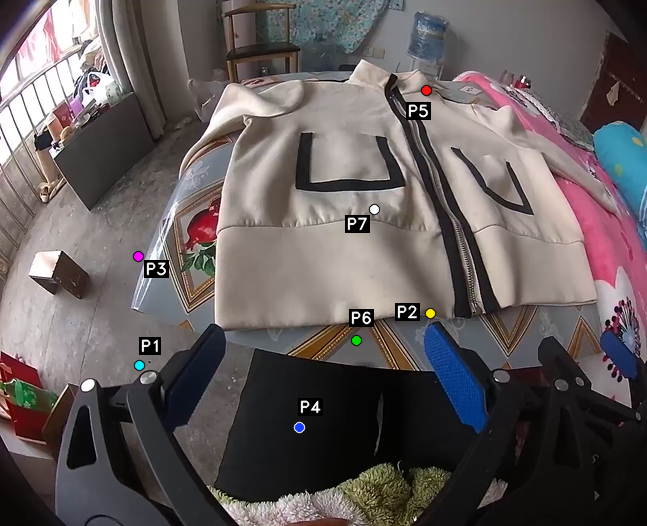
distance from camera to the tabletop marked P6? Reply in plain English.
I'd say 190 mm.

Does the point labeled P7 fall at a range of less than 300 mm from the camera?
Yes

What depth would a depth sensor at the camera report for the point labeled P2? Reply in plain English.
That's 180 mm.

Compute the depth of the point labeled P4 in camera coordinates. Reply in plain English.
About 178 mm.

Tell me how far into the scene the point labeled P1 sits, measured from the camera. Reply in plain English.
That's 564 mm.

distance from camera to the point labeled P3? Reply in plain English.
766 mm or so.

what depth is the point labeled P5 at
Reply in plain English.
About 447 mm.

